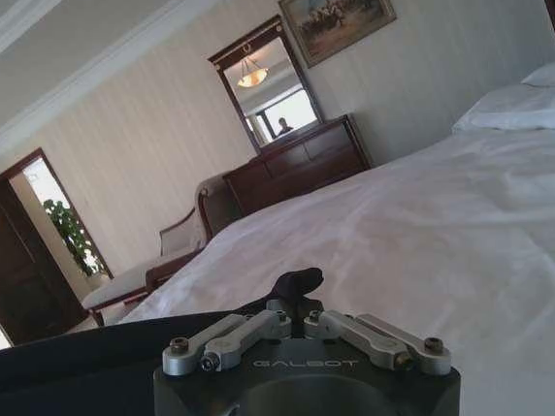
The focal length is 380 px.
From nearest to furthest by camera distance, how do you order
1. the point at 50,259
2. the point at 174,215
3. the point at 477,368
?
the point at 477,368, the point at 174,215, the point at 50,259

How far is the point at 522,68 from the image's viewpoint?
2.934 m

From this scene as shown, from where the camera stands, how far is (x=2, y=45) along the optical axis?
289.6 cm

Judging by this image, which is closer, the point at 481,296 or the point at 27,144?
the point at 481,296

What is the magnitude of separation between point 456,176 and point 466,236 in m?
0.281

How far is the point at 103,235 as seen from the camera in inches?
172.58

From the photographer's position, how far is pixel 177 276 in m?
1.182

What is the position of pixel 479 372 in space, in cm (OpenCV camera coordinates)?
(14.4, 11.8, 26.6)

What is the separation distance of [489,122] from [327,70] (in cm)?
235.4

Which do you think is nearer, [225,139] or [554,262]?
[554,262]

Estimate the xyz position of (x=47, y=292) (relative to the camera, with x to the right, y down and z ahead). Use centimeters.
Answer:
(-283.3, 104.0, 458.4)

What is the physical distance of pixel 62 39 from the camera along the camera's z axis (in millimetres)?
3182

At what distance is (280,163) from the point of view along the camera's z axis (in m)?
3.128

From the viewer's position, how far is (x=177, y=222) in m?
4.080

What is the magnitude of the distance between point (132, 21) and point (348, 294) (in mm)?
3710

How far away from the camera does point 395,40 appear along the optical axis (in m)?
3.121

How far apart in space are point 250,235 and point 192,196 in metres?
2.857

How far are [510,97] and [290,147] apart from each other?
77.80 inches

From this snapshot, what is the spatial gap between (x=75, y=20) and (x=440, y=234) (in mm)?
3434

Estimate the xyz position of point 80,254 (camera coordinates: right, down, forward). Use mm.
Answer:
(-2575, 609, 4894)

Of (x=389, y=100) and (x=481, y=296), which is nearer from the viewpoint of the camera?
(x=481, y=296)

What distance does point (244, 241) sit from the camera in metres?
1.136

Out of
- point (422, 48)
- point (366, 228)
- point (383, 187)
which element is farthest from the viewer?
point (422, 48)
